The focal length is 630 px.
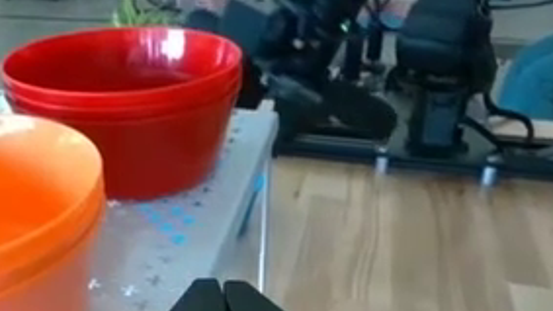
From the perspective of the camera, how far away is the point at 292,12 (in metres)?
0.456

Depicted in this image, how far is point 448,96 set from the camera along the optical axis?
2.312 ft

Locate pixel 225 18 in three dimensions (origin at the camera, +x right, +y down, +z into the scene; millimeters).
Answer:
(-38, -98, 464)

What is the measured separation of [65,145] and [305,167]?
520 mm

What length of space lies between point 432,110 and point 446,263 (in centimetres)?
20.3

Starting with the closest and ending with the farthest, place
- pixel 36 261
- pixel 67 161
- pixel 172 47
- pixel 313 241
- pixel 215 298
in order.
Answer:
1. pixel 215 298
2. pixel 36 261
3. pixel 67 161
4. pixel 172 47
5. pixel 313 241

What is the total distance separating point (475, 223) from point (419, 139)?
131 mm

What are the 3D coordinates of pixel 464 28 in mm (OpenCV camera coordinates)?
(177, -121, 660)

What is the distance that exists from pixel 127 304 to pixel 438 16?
524 millimetres

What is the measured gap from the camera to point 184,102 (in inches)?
10.95

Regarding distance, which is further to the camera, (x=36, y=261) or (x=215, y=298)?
(x=36, y=261)

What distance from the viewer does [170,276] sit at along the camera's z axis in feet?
0.814

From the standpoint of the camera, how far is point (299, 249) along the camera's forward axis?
568 millimetres

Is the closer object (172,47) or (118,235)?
(118,235)

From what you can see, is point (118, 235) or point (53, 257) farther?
point (118, 235)

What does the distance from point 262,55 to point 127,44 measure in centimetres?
11.9

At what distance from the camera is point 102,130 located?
26.6cm

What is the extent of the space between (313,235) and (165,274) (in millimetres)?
351

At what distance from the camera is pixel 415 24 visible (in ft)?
2.223

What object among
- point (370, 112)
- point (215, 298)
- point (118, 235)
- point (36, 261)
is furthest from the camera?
point (370, 112)

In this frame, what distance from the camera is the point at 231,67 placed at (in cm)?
30.0

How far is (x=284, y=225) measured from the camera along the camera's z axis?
60.3 cm

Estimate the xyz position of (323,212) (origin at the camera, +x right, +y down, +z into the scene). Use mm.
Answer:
(43, 56, 632)
